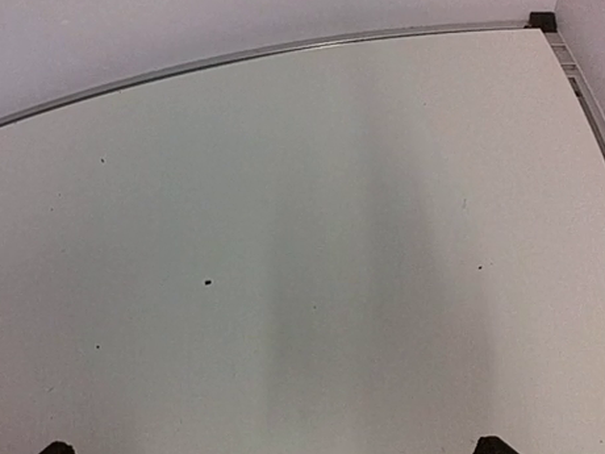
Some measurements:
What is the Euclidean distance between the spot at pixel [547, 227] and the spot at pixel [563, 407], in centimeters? 13.5 cm
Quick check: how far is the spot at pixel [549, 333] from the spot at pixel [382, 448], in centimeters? 14.1 cm
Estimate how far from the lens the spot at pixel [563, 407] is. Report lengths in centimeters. 25.7 cm
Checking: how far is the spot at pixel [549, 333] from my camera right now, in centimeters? 28.2 cm
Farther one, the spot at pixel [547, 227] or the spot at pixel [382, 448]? the spot at pixel [547, 227]
